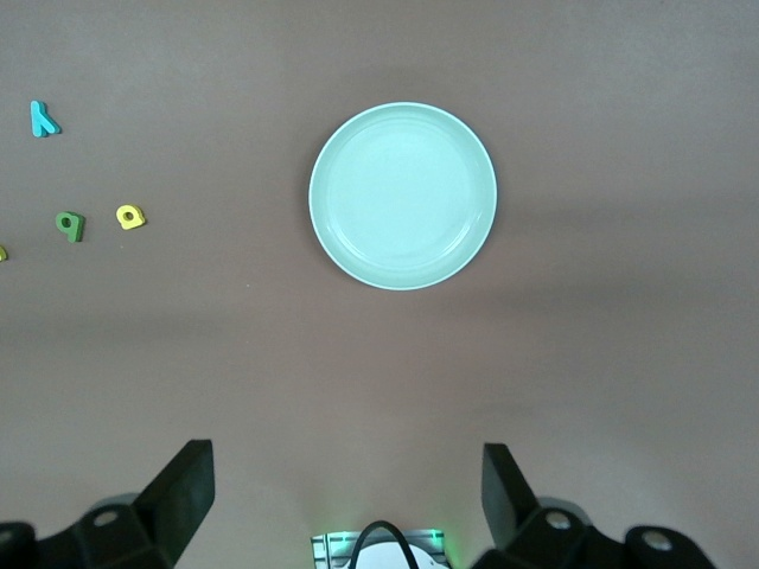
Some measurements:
How far forward of the tool tip is the blue plate at (401, 195), along the tool axis in centimeters? A rough figure will do. Leave out the unit.
35

The blue plate at (401, 195) relative to the end effector axis, up/down, as seen from the wrist camera in centimeters? A rough figure will do. Leave out the unit. Positive means down.
-12

In this picture, the blue plate at (401, 195) is left of the gripper or right?
right

